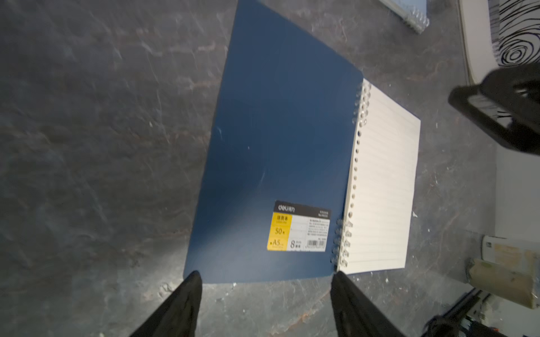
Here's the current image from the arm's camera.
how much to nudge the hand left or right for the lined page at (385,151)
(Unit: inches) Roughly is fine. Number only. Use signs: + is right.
6
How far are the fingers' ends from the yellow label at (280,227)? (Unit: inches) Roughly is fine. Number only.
3
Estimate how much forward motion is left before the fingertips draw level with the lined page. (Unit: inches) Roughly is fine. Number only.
7
